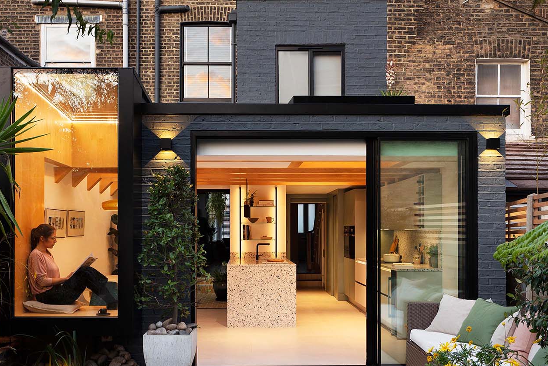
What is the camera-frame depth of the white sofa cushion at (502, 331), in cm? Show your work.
Edge pixels: (516, 312), (492, 346)
True size across the view ~ 34.0 cm
Size in pixels = sqrt((516 - 492)**2 + (346 - 312)**2) = 42 px
Focal length ~ 700 px
Depth = focal length * true size / size in pixels = 700 * 34.0 / 42 = 566.7 cm
